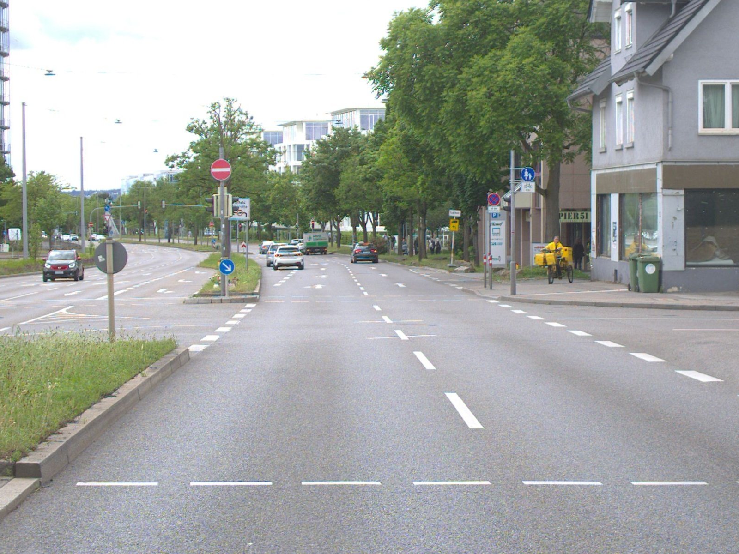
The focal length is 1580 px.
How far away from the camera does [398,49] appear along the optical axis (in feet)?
209

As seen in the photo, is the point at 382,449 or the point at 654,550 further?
the point at 382,449

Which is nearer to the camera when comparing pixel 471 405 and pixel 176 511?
pixel 176 511

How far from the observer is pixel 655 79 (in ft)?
152

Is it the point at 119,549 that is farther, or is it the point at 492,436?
the point at 492,436

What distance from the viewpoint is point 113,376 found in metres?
14.7

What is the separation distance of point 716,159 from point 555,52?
1564cm

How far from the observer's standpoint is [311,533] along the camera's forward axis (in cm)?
849

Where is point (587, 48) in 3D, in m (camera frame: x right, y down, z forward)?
(8.23, -8.59, 59.80)

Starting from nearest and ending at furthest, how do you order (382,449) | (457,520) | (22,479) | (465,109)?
(457,520)
(22,479)
(382,449)
(465,109)

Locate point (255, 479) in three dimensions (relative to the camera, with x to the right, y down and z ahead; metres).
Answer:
(-0.75, 1.32, 10.37)

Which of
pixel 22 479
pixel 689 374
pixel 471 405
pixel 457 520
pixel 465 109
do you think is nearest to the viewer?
pixel 457 520

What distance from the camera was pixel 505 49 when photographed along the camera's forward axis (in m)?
60.5

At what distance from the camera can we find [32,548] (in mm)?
7948

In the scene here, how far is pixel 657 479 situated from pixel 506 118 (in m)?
48.3

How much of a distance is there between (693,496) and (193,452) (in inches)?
147

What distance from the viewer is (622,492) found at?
9882mm

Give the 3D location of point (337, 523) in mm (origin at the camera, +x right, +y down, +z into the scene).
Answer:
(-177, 1360, 8790)

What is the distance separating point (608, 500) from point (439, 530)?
56.4 inches

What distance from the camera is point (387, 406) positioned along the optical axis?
1483 centimetres

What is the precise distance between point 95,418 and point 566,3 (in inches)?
1938

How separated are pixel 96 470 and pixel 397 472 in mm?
2040

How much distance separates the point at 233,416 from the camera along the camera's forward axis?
13835 millimetres
